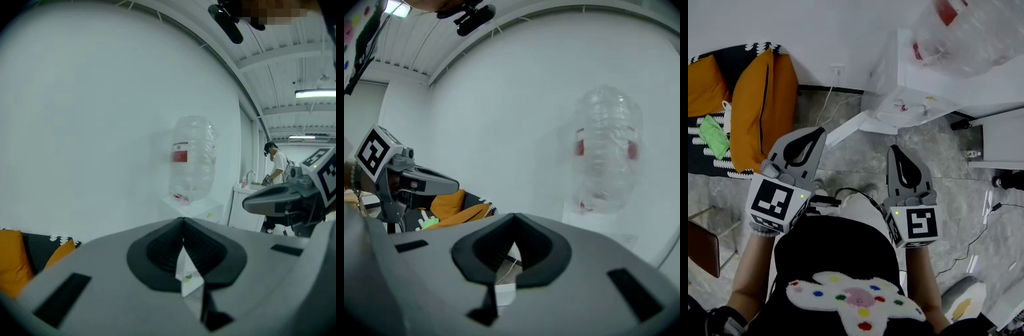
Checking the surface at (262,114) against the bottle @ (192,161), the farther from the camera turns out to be the surface at (262,114).
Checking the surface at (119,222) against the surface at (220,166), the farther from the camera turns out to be the surface at (220,166).
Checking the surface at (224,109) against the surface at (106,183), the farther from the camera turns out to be the surface at (224,109).
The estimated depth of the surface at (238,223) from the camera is 107.8 cm.
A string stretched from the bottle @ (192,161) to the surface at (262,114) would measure 319.6 cm.
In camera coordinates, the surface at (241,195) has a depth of 109.4 cm.
